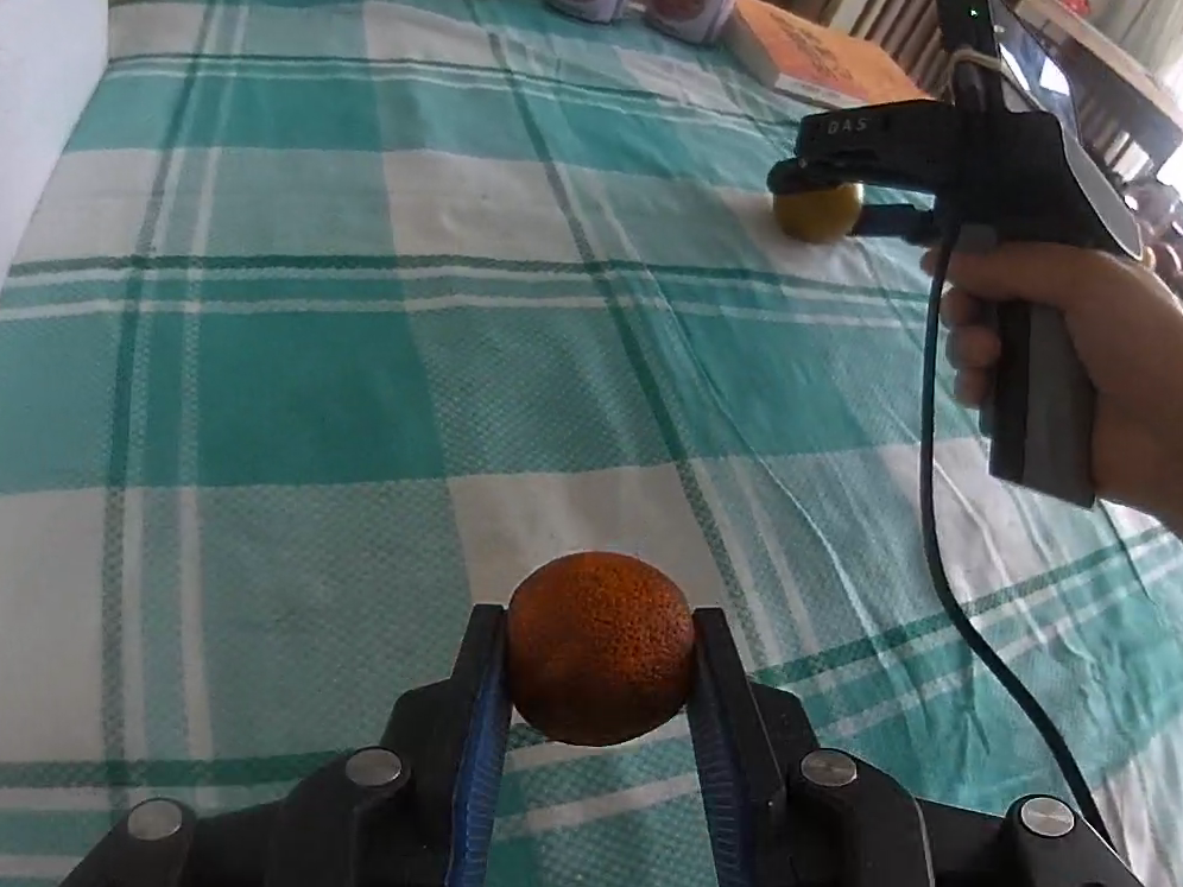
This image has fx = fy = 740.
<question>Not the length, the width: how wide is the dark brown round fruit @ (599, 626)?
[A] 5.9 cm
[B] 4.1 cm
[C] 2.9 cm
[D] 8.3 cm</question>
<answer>C</answer>
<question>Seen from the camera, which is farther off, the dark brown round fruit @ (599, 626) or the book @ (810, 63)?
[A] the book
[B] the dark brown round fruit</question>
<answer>A</answer>
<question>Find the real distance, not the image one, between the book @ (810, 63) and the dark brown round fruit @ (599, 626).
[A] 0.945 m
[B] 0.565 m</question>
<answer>B</answer>
